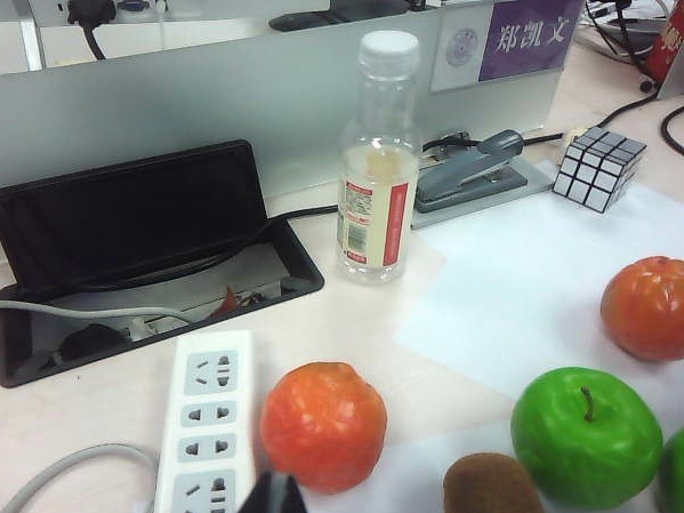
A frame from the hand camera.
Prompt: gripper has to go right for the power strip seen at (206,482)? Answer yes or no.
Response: no

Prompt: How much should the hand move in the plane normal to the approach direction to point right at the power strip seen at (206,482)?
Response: left by 6.2 centimeters, down by 16.7 centimeters

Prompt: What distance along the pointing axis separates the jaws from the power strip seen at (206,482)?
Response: 13.7 centimeters

